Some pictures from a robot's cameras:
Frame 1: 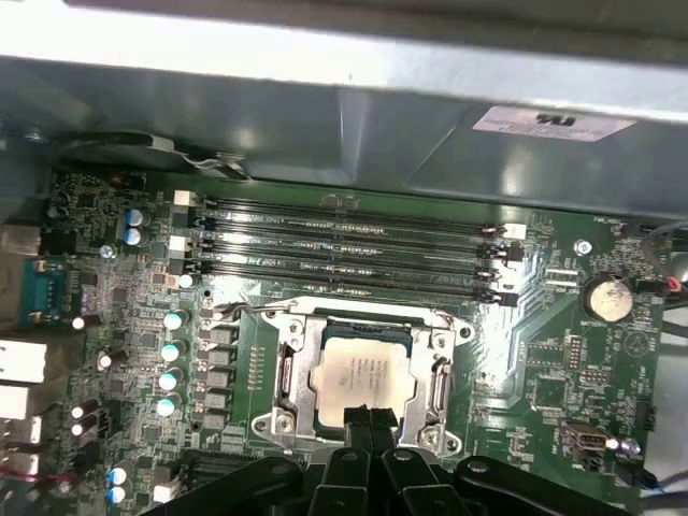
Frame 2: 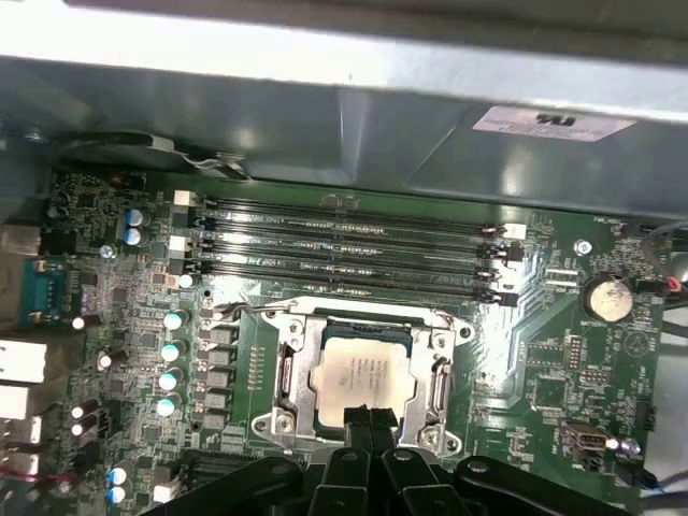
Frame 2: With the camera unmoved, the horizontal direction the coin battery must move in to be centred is left.
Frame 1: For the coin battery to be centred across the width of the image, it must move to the left.
